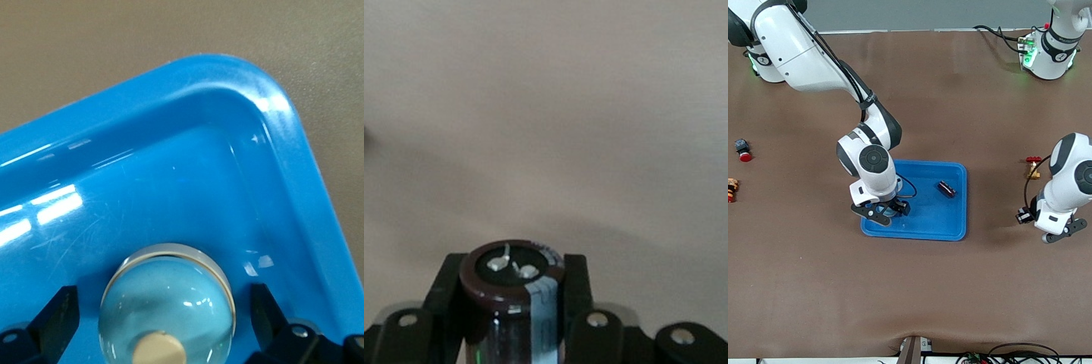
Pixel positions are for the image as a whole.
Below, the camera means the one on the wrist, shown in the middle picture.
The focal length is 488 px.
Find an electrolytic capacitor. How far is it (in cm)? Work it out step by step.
Position in the image: (511, 311)
Edge pixels: (466, 325), (558, 325)
Size in pixels = 558 − 466 = 92 px
Physical size ≈ 2.5 cm
Distance from the camera = focal length × physical size ÷ size in pixels = 488 × 2.5 ÷ 92 = 13.3 cm
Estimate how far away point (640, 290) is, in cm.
22.3
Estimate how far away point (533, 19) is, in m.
0.200
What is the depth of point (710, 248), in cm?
22.1
